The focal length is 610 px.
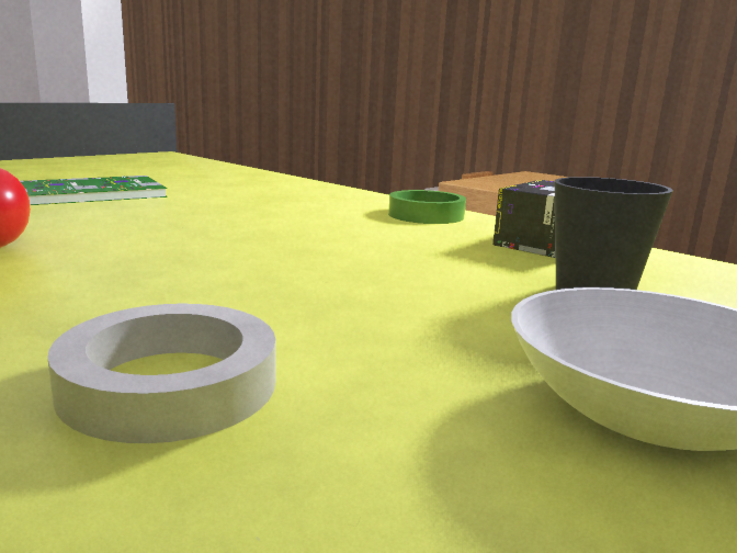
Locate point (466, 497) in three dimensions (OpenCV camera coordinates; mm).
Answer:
(37, 84, 235)

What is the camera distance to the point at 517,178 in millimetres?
2310

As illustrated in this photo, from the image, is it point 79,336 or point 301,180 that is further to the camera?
point 301,180

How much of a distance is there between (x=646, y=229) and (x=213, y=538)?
0.36 m

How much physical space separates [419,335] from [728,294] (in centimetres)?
27.5

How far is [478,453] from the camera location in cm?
26.4

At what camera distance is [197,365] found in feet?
1.07

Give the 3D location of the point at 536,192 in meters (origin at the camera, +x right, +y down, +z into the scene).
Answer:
(0.158, -0.079, 0.584)

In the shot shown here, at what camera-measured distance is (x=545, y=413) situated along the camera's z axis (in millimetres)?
301

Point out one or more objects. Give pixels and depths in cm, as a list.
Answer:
- cup [605, 230]: 43.6 cm
- book [92, 189]: 76.1 cm

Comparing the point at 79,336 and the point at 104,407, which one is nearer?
the point at 104,407

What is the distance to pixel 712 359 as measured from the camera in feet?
1.10

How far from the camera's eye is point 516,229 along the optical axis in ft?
1.97

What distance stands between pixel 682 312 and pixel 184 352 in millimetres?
281

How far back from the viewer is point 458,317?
1.375 ft

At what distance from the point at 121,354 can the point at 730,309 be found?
328mm

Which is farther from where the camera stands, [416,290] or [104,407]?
[416,290]

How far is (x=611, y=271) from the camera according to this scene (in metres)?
0.45
